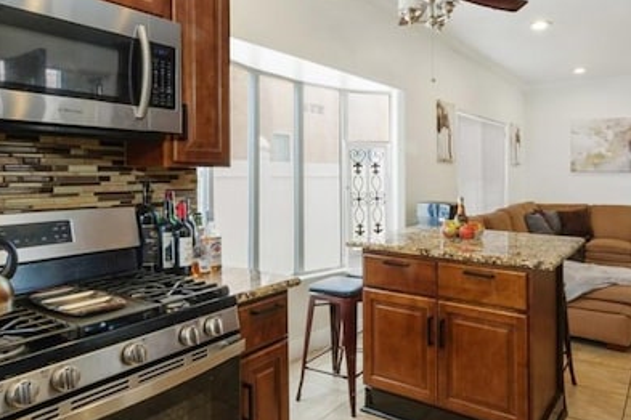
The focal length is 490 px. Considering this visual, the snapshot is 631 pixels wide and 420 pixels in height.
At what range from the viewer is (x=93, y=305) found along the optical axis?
5.20 feet

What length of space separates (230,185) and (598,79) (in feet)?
19.2

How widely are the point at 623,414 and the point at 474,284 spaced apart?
4.15 feet

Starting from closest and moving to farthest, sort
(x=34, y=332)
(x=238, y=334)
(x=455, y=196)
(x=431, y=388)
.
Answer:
(x=34, y=332), (x=238, y=334), (x=431, y=388), (x=455, y=196)

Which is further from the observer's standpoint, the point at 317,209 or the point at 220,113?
the point at 317,209

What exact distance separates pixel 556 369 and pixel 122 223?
2.25 metres

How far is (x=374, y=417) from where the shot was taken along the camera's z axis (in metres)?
2.74

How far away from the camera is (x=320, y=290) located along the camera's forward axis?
292 centimetres

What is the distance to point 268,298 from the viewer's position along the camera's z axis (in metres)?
1.96

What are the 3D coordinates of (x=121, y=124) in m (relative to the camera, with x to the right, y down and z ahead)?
(-0.67, -0.31, 1.79)

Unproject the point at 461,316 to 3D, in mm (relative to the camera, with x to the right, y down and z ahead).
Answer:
(710, 506, 2337)

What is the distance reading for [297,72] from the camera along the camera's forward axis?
3486mm

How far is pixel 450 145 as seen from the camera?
4903 mm

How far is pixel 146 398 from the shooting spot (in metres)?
1.51

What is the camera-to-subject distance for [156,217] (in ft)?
7.19

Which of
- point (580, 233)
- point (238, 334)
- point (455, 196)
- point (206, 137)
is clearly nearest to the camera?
point (238, 334)

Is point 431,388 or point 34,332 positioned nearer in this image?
point 34,332

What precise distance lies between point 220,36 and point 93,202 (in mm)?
853

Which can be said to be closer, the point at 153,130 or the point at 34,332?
the point at 34,332

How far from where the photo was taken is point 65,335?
137 cm

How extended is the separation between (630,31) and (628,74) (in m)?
2.32

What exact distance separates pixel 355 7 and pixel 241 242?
74.5 inches

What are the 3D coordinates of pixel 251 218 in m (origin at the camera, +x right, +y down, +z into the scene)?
(-0.43, 0.05, 3.52)
